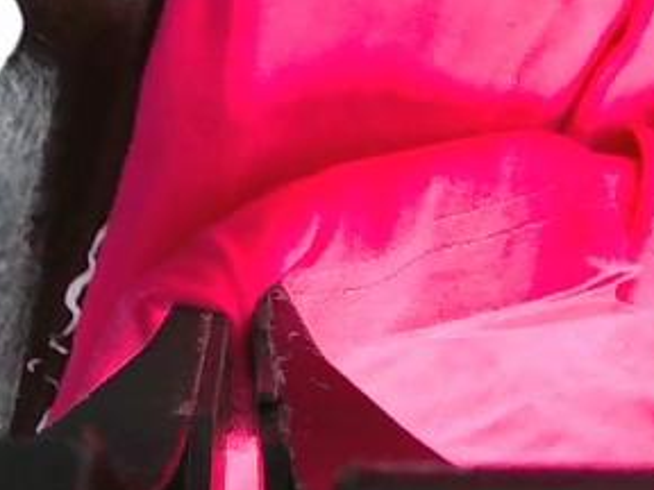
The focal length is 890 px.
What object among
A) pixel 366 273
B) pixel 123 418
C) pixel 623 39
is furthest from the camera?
pixel 623 39

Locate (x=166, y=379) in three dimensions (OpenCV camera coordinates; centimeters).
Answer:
(-1.8, 1.5, 9.9)

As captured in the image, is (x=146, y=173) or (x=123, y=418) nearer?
(x=123, y=418)

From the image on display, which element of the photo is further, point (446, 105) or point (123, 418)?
point (446, 105)

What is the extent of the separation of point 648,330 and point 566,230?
0.08 metres

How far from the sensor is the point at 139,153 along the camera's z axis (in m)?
0.15

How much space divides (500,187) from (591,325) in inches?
3.01

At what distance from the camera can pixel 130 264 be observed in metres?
0.16

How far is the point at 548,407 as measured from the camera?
268 mm

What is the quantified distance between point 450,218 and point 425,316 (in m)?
0.02

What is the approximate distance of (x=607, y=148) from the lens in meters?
0.20

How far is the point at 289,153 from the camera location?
16.2 centimetres

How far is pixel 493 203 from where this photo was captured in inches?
6.98

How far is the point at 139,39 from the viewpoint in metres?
0.15

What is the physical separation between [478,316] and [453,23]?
5.9 cm

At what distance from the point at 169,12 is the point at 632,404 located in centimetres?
20.6

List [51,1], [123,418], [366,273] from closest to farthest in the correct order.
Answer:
[123,418] → [51,1] → [366,273]

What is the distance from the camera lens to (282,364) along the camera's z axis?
0.350 ft

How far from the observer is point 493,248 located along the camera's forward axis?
17.9 centimetres

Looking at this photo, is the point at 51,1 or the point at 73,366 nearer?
the point at 51,1

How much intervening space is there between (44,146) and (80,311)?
0.04 meters

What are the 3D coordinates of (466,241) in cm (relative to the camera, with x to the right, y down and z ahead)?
(2.7, -0.1, 17.6)

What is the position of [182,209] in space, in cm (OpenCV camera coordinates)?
(-2.6, -0.6, 15.7)
